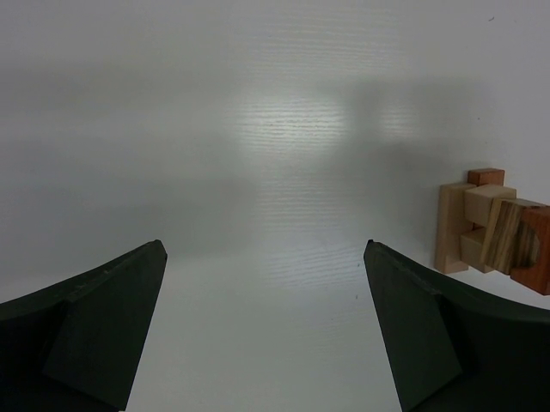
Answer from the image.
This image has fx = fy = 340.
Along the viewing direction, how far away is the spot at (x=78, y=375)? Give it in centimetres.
8.5
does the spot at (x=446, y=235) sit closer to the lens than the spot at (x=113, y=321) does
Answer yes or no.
no
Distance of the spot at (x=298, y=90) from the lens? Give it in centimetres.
27.1
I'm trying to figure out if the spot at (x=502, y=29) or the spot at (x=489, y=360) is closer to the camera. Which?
spot at (x=489, y=360)
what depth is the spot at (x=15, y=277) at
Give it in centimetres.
25.7
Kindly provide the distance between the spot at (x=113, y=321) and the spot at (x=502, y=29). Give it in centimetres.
37.2
